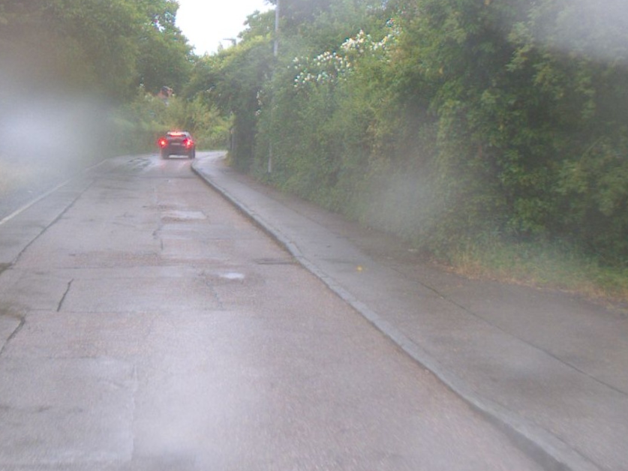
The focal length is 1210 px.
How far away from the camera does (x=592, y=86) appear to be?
49.3 feet

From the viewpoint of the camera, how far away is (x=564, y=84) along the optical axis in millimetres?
13845

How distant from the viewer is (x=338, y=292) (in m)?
12.4

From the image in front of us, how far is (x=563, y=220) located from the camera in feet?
50.7

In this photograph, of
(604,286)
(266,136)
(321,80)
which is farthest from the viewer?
(266,136)

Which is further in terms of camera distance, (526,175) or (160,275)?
(526,175)

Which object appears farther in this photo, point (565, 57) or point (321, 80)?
point (321, 80)

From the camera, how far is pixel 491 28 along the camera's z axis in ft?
47.1

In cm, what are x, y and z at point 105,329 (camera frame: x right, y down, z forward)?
(-170, 73, 983)

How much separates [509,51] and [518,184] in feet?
5.06

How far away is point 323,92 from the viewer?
25.9 metres

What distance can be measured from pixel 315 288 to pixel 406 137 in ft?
18.6

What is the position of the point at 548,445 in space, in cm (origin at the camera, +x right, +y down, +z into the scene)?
(116, 99, 629)

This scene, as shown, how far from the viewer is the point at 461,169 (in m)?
15.3

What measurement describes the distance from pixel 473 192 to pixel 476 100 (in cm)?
110

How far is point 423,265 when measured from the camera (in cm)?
1473

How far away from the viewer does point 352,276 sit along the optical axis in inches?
534

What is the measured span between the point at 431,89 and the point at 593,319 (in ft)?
21.4

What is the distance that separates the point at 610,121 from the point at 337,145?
9.01 meters

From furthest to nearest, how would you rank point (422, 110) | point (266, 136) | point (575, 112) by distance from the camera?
point (266, 136) → point (422, 110) → point (575, 112)

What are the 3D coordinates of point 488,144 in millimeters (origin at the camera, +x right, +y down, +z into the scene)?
(2107, -1066, 14981)

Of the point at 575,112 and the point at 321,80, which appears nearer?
the point at 575,112

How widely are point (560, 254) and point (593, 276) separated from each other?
0.90 m
